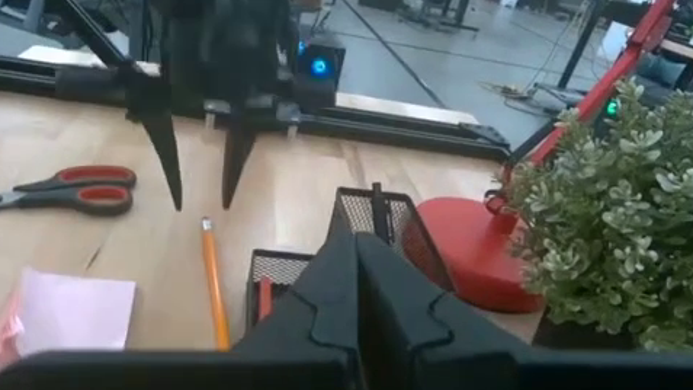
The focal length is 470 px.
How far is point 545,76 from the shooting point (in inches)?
169.29

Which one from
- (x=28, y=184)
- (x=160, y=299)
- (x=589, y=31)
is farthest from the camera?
(x=589, y=31)

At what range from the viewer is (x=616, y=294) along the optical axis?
0.839 feet

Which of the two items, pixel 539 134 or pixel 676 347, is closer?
pixel 676 347

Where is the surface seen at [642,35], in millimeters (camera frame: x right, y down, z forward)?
(286, -155, 469)

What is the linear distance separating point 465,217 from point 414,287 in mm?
419

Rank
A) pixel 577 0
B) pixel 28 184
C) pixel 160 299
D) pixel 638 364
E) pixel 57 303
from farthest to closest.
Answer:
1. pixel 577 0
2. pixel 28 184
3. pixel 160 299
4. pixel 57 303
5. pixel 638 364

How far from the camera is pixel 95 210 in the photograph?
387 millimetres

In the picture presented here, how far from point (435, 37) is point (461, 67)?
0.664 metres

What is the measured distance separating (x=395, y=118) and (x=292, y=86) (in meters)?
0.410

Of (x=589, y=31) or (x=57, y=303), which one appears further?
(x=589, y=31)

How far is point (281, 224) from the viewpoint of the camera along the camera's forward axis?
0.445 m

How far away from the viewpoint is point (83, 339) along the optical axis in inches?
10.95

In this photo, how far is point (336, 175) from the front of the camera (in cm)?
55.4

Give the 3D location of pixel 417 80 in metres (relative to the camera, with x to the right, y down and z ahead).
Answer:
(0.538, -0.879, 3.624)

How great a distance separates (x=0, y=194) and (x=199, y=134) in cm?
23.3

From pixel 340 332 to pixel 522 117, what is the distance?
377.9 centimetres

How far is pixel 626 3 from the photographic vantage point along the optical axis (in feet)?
11.984

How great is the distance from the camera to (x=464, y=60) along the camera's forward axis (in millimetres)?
4290

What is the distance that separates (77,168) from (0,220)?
0.086m

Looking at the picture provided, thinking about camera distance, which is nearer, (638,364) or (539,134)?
(638,364)

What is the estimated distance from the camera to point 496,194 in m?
0.438

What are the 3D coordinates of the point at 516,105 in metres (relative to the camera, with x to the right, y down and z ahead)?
(1.313, -0.699, 3.728)
